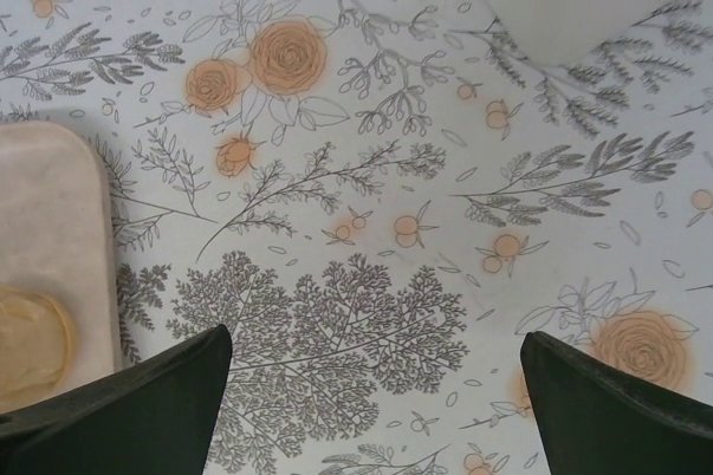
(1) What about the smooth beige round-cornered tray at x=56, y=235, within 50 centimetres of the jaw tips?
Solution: Yes.
